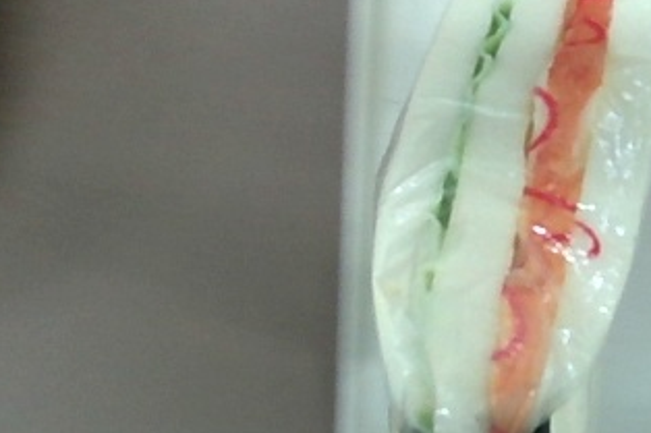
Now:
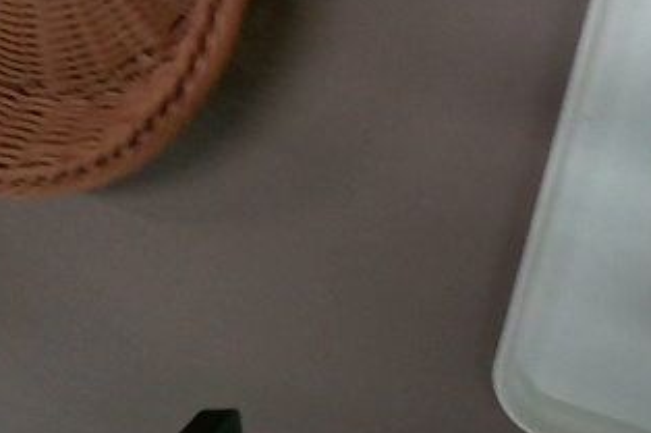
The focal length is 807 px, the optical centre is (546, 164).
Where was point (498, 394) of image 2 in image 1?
out of view
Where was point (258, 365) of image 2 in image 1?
out of view
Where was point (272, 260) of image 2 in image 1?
[42, 349]
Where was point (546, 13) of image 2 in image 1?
out of view
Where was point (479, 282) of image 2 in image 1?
[307, 333]
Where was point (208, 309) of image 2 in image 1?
out of view
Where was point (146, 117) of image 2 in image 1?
out of view
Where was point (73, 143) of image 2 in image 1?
out of view
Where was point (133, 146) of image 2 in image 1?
out of view
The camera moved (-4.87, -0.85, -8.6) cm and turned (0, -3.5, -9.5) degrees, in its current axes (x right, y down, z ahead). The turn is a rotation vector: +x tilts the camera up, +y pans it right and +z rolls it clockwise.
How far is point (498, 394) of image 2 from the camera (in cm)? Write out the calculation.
Same point in image 1: out of view, so can't triangulate
Estimated depth ≈ 39.8 cm
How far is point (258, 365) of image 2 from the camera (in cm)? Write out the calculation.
Same point in image 1: out of view, so can't triangulate
Estimated depth ≈ 43.9 cm
